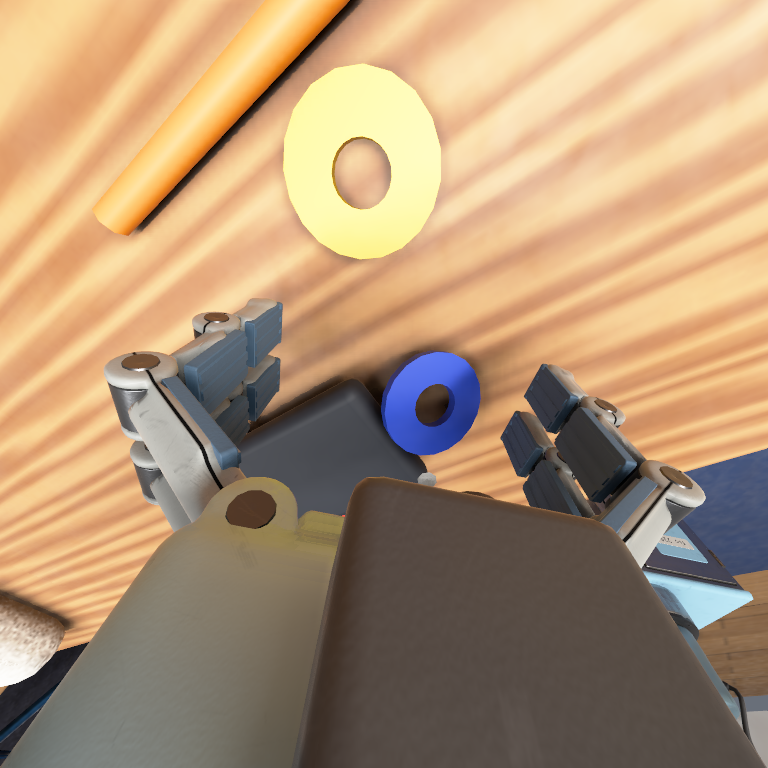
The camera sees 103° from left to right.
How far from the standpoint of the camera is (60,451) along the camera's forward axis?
9.71 inches

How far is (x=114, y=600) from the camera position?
393 millimetres

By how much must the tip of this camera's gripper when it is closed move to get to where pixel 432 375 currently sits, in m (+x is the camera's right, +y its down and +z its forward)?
(0.017, -0.001, 0.018)

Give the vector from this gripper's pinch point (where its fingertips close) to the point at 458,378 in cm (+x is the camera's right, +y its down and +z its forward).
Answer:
(3.3, 0.0, 2.4)

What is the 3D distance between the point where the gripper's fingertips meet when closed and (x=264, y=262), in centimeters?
9.4

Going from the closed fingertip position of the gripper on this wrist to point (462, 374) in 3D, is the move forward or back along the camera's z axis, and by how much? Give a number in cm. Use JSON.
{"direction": "forward", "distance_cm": 2.5}

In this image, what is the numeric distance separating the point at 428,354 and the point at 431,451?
59mm

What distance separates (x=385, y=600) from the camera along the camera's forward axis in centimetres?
2.3

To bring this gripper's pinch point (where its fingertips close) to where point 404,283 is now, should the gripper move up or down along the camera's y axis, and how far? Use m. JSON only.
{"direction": "up", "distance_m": 0.049}

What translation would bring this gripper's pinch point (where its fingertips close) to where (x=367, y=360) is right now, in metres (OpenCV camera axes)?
(-0.019, -0.011, 0.034)

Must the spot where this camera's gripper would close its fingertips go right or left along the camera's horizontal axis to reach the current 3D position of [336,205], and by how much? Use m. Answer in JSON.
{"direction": "left", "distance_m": 0.031}

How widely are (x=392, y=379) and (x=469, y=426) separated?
0.060 m

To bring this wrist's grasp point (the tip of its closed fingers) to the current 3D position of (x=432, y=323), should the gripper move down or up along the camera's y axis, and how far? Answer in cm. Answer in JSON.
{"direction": "up", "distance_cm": 3.0}

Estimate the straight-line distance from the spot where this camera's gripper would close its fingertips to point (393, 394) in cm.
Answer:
1.6

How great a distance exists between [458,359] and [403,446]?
0.058 metres

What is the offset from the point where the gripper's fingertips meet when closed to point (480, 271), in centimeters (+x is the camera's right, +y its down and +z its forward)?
(3.9, -5.3, 0.3)

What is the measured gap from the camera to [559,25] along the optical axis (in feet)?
0.354

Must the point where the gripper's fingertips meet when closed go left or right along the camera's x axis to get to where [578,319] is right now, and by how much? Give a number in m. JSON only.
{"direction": "right", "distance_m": 0.095}

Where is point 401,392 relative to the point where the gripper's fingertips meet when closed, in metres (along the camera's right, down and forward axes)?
(0.000, 0.008, 0.013)

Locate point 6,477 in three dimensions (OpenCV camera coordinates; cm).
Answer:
(-33.7, 8.3, 27.0)
